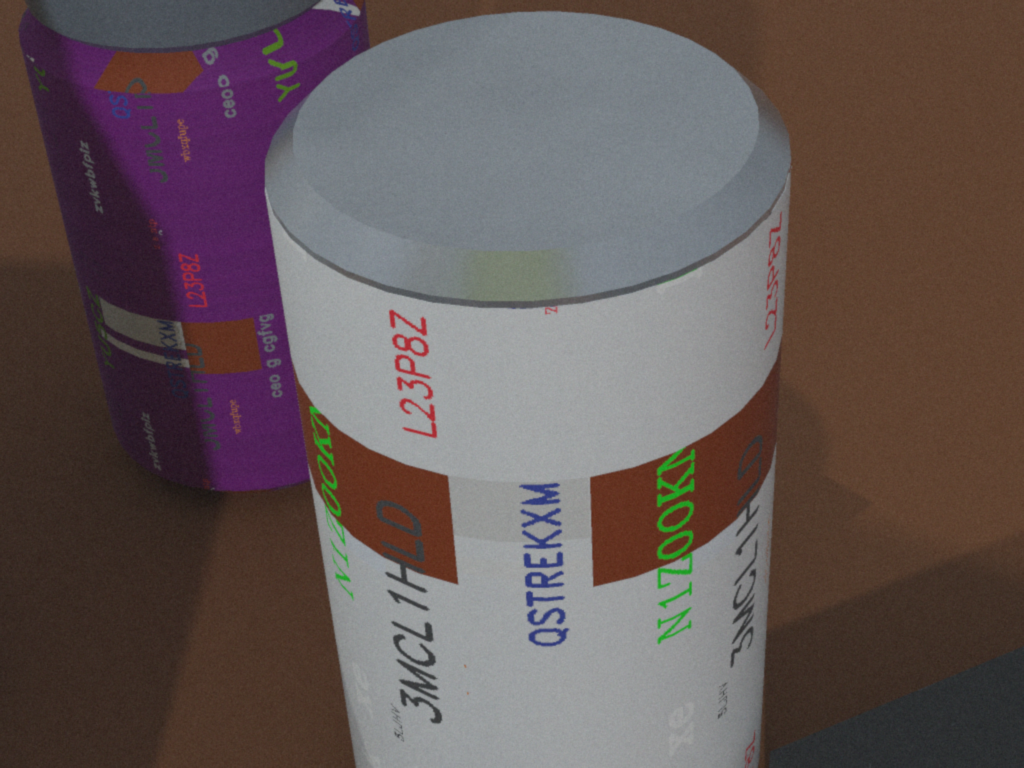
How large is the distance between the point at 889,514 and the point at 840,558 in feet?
0.052

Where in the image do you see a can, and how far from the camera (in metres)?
(539, 388), 0.211 metres

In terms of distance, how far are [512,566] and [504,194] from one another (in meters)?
0.048

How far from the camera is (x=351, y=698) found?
0.896ft

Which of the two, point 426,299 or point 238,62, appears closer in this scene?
point 426,299

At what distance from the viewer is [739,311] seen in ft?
0.715

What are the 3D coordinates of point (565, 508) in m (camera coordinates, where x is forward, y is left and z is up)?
(0.223, -0.007, -0.015)

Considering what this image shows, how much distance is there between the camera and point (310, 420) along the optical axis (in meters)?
0.238

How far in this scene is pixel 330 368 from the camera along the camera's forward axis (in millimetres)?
223

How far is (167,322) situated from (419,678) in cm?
10.5

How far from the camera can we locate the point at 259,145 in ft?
1.002

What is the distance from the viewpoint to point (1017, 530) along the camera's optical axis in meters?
0.339

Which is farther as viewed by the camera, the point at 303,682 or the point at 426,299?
the point at 303,682

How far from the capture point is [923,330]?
38.9 cm

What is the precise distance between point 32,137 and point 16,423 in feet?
0.390

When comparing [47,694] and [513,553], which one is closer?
[513,553]

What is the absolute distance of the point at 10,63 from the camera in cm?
50.4

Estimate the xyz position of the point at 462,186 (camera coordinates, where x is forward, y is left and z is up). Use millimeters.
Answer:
(215, 6, 23)
